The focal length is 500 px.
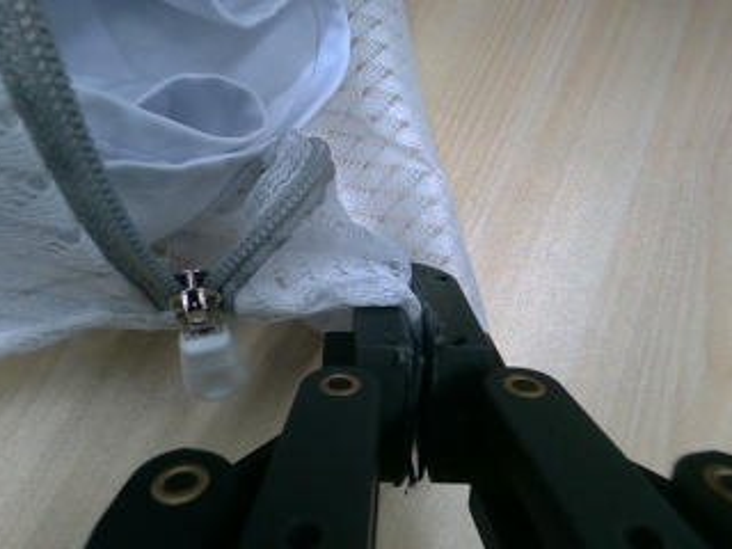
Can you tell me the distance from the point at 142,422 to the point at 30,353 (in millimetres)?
27

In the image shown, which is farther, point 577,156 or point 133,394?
point 577,156

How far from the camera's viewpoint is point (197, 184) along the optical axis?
0.295 feet

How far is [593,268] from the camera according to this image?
127 millimetres

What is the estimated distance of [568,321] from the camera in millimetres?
123

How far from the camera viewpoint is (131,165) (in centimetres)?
8.4

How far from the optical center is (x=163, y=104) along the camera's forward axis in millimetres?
97

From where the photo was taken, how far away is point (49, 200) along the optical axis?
66 mm

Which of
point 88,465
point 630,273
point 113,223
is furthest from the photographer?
point 630,273

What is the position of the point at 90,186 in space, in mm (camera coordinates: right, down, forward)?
(-36, -12, 65)

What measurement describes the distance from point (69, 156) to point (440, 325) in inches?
2.22

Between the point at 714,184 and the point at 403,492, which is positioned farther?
the point at 714,184

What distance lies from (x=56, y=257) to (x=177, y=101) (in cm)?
4.1

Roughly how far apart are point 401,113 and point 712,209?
0.10 metres

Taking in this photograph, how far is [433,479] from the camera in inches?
3.00

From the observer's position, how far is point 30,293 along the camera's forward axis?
77mm

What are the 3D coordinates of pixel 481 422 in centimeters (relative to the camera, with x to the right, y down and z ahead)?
(1.6, 2.1, 7.0)

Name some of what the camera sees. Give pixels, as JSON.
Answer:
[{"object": "grey zipper", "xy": [60, 138]}]
